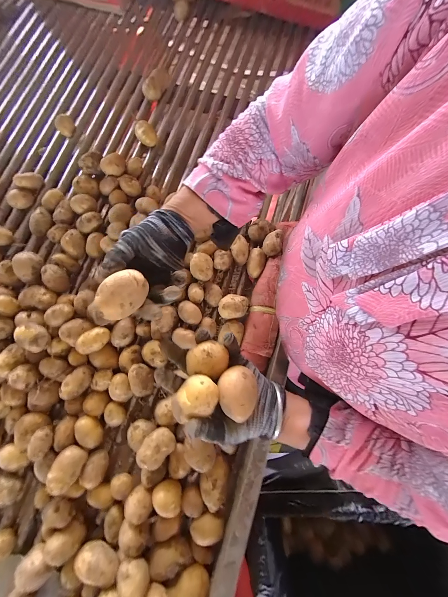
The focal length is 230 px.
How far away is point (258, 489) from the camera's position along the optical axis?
334mm

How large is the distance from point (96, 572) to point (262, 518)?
290 millimetres

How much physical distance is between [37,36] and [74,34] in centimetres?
9.3

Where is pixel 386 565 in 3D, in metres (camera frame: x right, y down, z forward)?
(0.419, 0.690, 0.595)

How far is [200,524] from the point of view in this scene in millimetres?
343

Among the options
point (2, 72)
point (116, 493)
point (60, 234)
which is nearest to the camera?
point (116, 493)

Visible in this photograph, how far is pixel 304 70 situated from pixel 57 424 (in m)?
0.559

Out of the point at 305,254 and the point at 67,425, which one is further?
the point at 67,425

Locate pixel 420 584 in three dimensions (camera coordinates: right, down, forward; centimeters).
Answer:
(46.8, 68.3, 55.0)

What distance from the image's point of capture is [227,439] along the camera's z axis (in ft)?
0.815

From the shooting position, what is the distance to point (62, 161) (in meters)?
0.529

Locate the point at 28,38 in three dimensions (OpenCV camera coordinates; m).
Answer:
(-0.507, -0.674, 0.597)

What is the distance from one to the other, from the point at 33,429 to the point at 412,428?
1.615 feet

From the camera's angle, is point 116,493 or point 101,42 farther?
point 101,42

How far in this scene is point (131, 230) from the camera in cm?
27.0

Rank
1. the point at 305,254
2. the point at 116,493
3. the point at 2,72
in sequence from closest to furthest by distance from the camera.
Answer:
1. the point at 305,254
2. the point at 116,493
3. the point at 2,72

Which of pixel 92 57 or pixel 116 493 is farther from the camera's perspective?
pixel 92 57

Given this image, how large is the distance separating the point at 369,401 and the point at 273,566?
1.519 feet

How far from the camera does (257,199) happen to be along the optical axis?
1.057ft

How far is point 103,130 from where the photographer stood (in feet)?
1.795

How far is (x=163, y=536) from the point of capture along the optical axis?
341 millimetres

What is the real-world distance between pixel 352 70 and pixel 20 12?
0.965 metres

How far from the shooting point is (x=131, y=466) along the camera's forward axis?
38.4 centimetres
